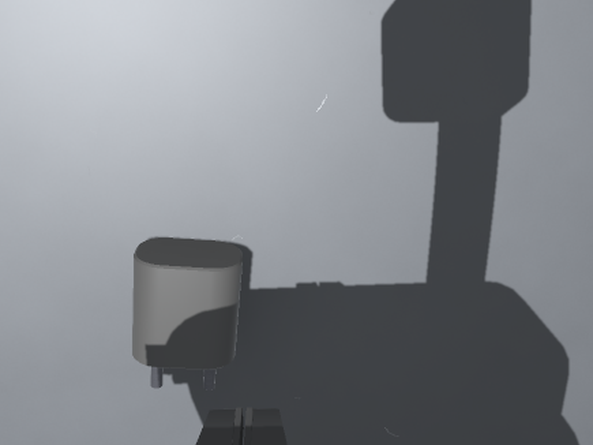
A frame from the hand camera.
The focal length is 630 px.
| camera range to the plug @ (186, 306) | 20.8cm |
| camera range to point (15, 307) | 23.1cm |
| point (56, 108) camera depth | 20.8cm |
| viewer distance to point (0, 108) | 20.7cm |
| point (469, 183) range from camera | 22.9cm |
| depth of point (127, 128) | 21.2cm |
